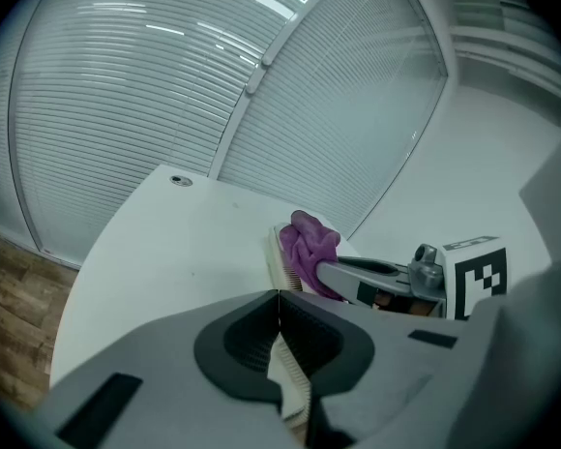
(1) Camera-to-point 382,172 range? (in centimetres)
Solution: 81.5
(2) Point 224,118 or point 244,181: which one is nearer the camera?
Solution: point 224,118
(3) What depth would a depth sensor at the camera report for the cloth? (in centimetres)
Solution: 19.8
